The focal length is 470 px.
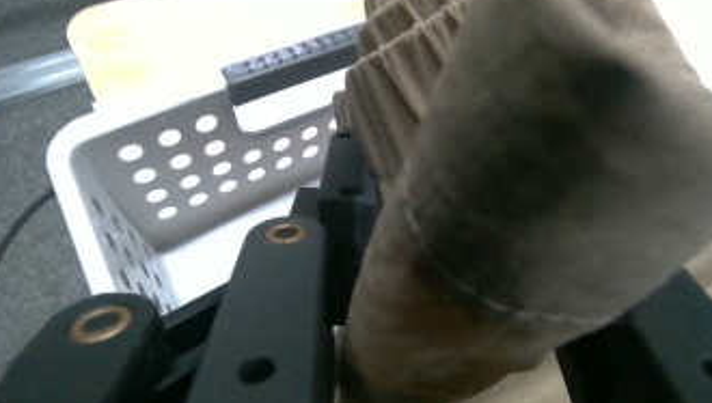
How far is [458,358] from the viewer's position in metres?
0.070

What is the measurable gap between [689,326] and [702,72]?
0.364 metres

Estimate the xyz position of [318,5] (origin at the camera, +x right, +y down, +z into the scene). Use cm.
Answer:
(-2.7, -14.4, 35.0)

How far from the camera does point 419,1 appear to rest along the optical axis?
103 millimetres

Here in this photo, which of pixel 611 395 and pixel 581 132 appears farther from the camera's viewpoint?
pixel 611 395

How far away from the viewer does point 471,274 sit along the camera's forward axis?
0.193ft

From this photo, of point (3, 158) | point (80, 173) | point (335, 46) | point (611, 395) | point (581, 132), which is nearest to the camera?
point (581, 132)

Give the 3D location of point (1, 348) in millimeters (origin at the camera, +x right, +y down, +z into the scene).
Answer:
(-646, 269, 903)

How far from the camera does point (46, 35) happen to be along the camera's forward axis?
1.152m

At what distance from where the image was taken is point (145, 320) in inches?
2.55

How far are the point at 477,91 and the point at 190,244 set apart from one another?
0.741 ft

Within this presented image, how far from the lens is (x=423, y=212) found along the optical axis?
0.061 meters

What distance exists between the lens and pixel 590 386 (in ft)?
0.242

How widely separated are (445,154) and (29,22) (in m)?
1.413

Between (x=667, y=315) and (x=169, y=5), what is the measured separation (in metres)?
0.359

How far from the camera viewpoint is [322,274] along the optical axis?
0.072 m

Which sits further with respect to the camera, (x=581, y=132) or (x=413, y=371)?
(x=413, y=371)

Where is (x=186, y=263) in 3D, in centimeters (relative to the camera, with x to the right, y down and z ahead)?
(-8.6, 3.2, 24.6)

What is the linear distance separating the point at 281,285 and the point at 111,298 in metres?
0.024

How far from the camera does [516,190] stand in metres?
0.050

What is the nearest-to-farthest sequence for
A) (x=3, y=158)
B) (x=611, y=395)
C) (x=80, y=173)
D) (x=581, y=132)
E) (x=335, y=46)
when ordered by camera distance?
(x=581, y=132)
(x=611, y=395)
(x=80, y=173)
(x=335, y=46)
(x=3, y=158)

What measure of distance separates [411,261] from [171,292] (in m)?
0.199

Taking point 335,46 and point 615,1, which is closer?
point 615,1
